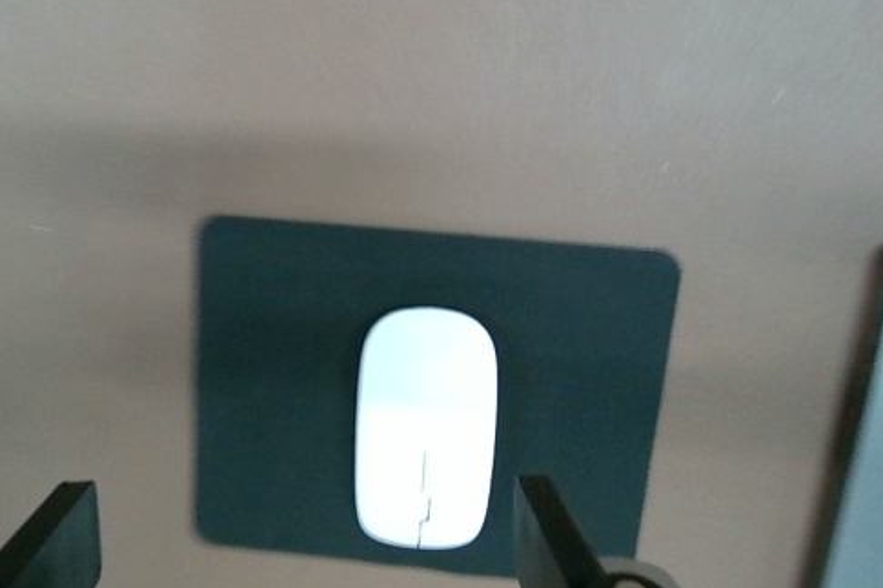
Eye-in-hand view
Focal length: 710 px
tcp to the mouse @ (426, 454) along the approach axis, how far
~13.9 cm
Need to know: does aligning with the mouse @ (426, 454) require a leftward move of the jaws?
no
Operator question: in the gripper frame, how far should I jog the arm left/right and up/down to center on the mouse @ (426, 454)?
right by 4.1 cm; down by 5.0 cm
